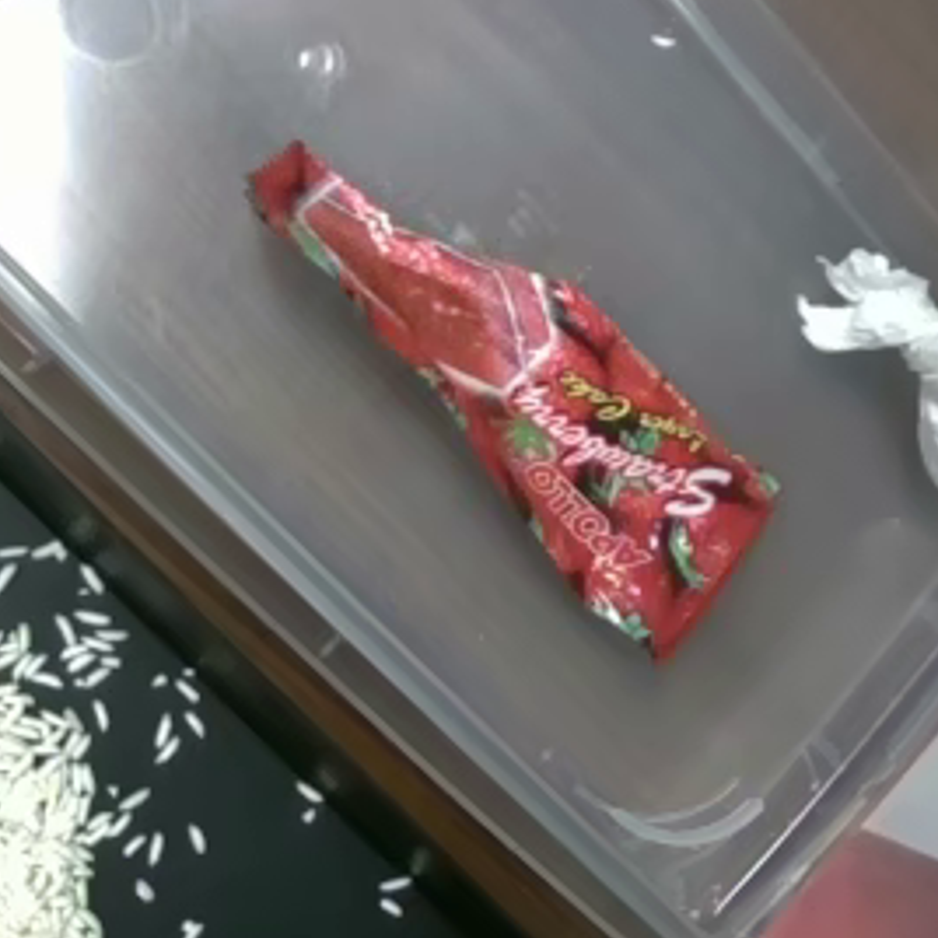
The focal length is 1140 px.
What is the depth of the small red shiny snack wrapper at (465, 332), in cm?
25.0
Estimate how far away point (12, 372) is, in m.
0.230
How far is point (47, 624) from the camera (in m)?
0.232
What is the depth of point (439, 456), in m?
0.258
